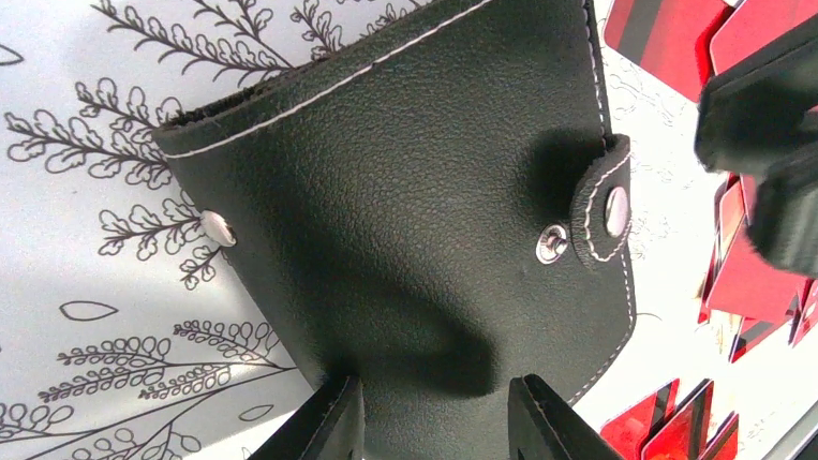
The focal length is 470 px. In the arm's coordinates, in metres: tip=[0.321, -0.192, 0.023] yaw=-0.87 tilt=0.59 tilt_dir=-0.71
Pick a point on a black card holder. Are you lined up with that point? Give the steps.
Black card holder: at (390, 167)
Where the gripper would land: (428, 389)
Gap right in the image ~ -0.007 m
Gap up in the image ~ 0.048 m
Image right, in the arm's axes = (cos(yaw), sin(yaw)) = (cos(-0.87), sin(-0.87)) = (0.645, -0.764)
Image up, in the arm's axes = (-sin(yaw), cos(yaw)) = (0.764, 0.645)
Move = gap right * image right + gap up * image up = -0.007 * (0.645, -0.764) + 0.048 * (0.764, 0.645) = (0.032, 0.036) m
Target = tip + move = (0.321, -0.192) + (0.032, 0.036) = (0.353, -0.156) m
Length of the move = sqrt(0.032**2 + 0.036**2) = 0.048 m
Lined up (within 0.02 m)? 0.048 >= 0.02, so no
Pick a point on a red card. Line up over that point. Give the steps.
Red card: at (668, 13)
Where the gripper would land: (428, 389)
Gap right in the image ~ 0.084 m
Gap up in the image ~ 0.076 m
Image right, in the arm's axes = (cos(yaw), sin(yaw)) = (cos(-0.87), sin(-0.87)) = (0.645, -0.764)
Image up, in the arm's axes = (-sin(yaw), cos(yaw)) = (0.764, 0.645)
Move = gap right * image right + gap up * image up = 0.084 * (0.645, -0.764) + 0.076 * (0.764, 0.645) = (0.112, -0.015) m
Target = tip + move = (0.321, -0.192) + (0.112, -0.015) = (0.433, -0.207) m
Length of the move = sqrt(0.112**2 + (-0.015)**2) = 0.113 m
Lined up to begin with (within 0.02 m)? 0.113 >= 0.02, so no
